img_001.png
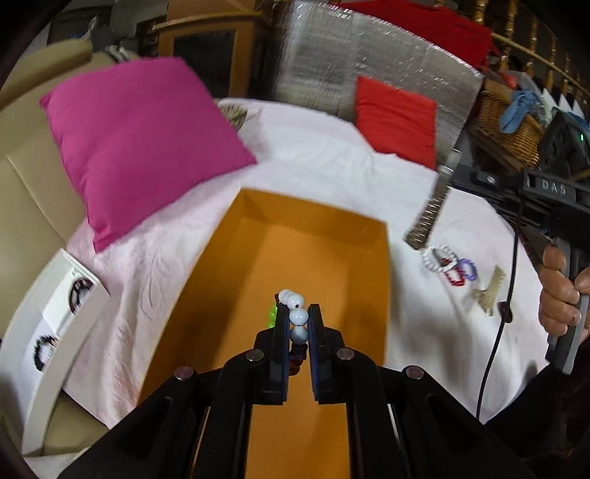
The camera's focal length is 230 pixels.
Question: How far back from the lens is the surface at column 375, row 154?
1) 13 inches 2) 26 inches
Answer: 2

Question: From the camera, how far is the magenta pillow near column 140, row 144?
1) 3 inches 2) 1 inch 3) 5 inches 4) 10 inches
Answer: 4

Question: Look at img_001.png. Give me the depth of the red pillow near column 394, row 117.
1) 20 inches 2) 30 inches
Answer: 2

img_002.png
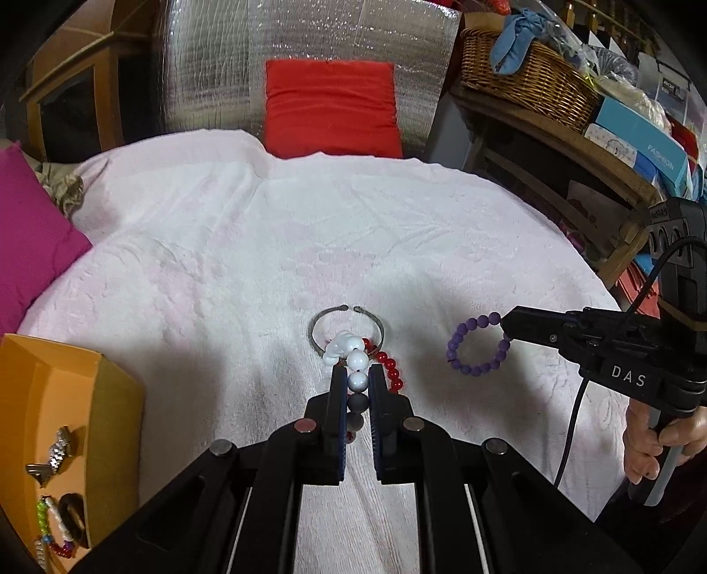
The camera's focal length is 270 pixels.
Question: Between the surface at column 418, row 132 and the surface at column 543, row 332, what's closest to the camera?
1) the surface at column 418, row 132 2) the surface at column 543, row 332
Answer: 2

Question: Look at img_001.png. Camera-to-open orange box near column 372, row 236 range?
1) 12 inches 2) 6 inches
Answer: 1

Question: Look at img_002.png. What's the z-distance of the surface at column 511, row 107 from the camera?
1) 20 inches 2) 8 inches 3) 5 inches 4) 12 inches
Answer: 1

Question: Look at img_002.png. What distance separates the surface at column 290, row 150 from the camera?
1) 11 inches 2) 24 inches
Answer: 2

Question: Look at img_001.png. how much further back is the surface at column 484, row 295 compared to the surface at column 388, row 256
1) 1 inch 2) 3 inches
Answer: 2

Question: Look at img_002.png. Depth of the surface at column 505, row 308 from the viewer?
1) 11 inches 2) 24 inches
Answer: 1

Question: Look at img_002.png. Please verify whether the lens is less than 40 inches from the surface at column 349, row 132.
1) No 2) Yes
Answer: 2

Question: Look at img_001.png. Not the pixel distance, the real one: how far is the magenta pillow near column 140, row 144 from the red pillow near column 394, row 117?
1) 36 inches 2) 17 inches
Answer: 1

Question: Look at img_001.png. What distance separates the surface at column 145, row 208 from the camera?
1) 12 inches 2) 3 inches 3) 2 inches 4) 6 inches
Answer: 1

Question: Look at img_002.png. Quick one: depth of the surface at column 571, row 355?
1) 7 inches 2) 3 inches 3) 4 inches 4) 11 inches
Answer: 3

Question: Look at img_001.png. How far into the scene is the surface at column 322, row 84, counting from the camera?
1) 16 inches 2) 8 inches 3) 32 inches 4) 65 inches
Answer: 3

